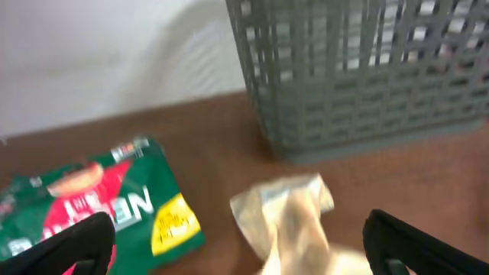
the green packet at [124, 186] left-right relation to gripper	Left.
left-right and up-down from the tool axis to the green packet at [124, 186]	Left 132 mm, down 96 mm.
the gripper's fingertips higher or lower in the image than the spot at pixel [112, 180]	Lower.
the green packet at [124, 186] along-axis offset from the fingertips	150 mm.
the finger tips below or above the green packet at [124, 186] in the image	Below.
